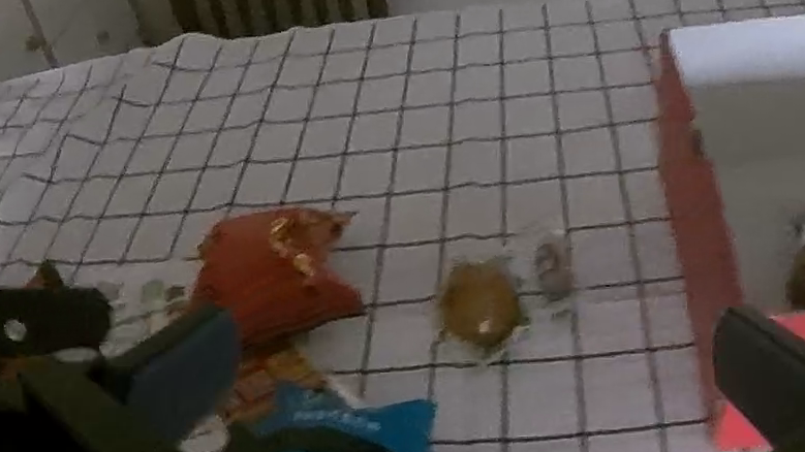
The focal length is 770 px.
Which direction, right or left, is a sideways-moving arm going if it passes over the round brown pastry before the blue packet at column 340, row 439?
Left.
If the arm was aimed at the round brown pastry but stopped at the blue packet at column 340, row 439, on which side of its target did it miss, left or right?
Left.
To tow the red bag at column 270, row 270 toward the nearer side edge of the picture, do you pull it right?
No.
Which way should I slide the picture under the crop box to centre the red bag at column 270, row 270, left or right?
Right.
